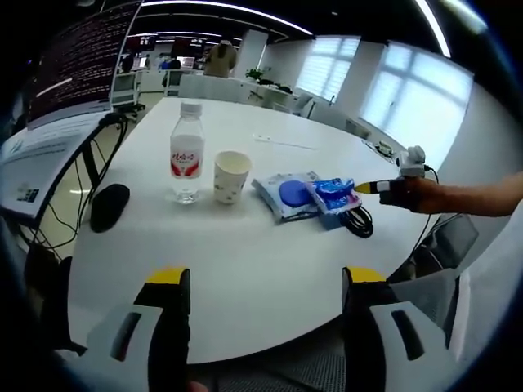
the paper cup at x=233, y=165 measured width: 5 centimeters
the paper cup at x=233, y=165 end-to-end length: 10 centimeters
